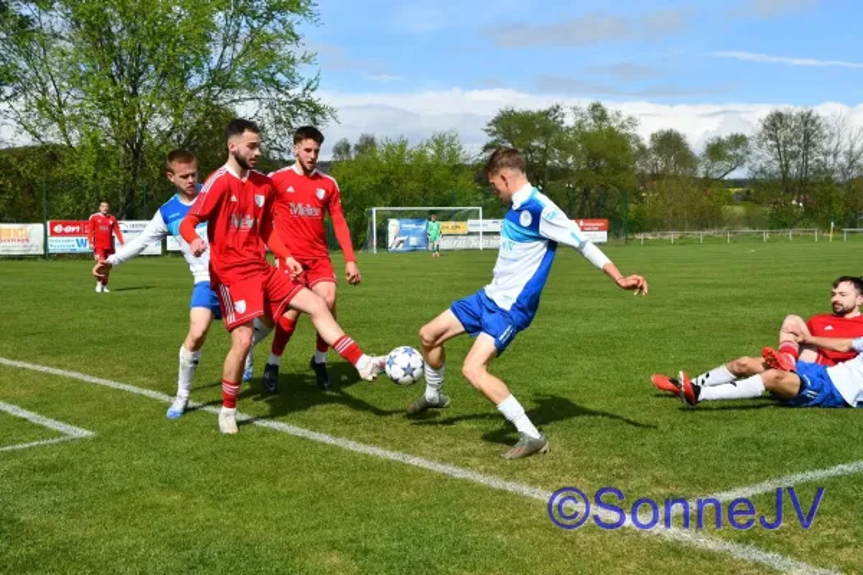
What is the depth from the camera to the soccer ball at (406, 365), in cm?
605.3
